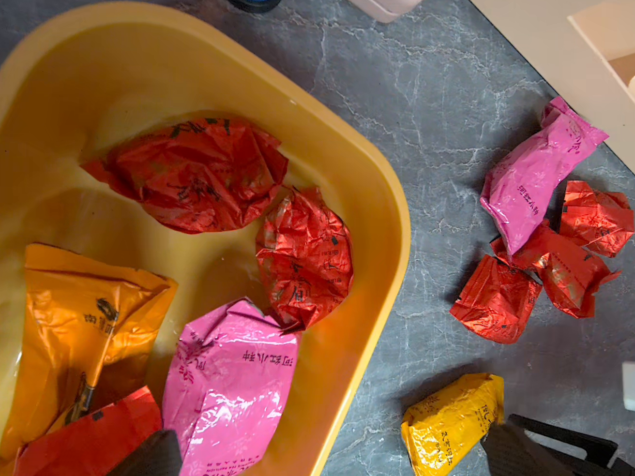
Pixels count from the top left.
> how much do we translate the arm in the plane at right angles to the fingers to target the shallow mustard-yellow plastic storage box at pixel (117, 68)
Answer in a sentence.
The lateral and vertical move bringing the gripper in line with the shallow mustard-yellow plastic storage box at pixel (117, 68) is 0.085 metres left and 0.093 metres up.
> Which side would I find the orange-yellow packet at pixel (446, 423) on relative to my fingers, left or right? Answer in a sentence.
With the gripper as reference, the orange-yellow packet at pixel (446, 423) sits to the right.
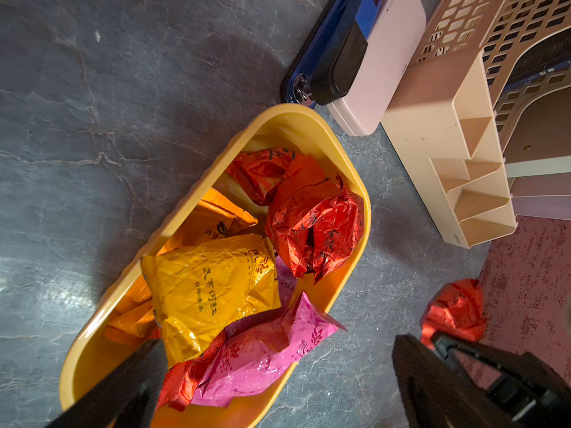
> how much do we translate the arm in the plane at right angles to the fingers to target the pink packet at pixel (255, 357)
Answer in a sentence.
The lateral and vertical move bringing the gripper in line with the pink packet at pixel (255, 357) is 0.018 metres left and 0.079 metres down.
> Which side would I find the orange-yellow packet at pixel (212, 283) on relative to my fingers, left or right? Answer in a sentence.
With the gripper as reference, the orange-yellow packet at pixel (212, 283) sits to the left.
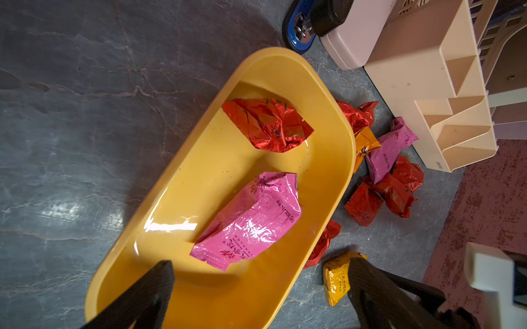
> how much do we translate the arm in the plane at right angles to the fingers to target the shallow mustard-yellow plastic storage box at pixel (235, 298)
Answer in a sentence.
The lateral and vertical move bringing the gripper in line with the shallow mustard-yellow plastic storage box at pixel (235, 298) is 0.030 metres left and 0.138 metres down.
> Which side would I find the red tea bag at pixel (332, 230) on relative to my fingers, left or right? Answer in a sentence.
With the gripper as reference, the red tea bag at pixel (332, 230) sits to the right.
